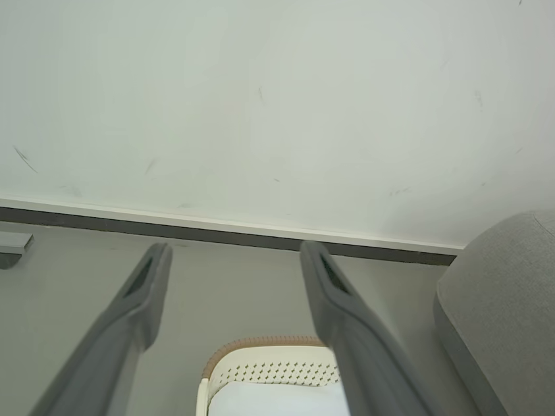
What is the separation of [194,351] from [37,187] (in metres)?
0.51

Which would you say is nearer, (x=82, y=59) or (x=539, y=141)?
(x=82, y=59)

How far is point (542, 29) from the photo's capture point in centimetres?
63.6

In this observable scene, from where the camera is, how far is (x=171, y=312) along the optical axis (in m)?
0.60

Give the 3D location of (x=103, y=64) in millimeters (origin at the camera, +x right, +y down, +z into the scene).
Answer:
(-309, -260, 544)

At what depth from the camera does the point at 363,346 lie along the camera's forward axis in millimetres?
72

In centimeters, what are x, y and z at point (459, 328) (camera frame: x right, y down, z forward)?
(32.5, 21.8, 61.2)

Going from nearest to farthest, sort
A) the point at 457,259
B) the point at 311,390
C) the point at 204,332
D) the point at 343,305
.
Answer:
the point at 343,305 → the point at 311,390 → the point at 204,332 → the point at 457,259

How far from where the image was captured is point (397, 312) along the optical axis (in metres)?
0.76

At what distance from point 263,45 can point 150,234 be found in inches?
19.20

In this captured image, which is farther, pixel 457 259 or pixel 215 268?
pixel 215 268

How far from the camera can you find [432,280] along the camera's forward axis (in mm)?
893

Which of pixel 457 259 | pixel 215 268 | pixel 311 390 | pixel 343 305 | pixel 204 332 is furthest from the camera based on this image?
pixel 215 268

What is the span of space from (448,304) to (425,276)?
26.5 cm

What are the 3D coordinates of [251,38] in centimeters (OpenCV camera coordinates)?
(-4.5, -29.3, 56.7)

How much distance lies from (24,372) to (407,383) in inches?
24.02

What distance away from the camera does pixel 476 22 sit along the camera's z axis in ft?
2.01

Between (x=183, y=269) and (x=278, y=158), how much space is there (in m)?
0.33

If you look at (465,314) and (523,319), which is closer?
(523,319)

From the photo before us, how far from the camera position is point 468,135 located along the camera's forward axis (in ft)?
2.42

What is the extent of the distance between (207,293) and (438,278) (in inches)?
24.50

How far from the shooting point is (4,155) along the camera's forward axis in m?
0.60

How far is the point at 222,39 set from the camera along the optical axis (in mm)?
559
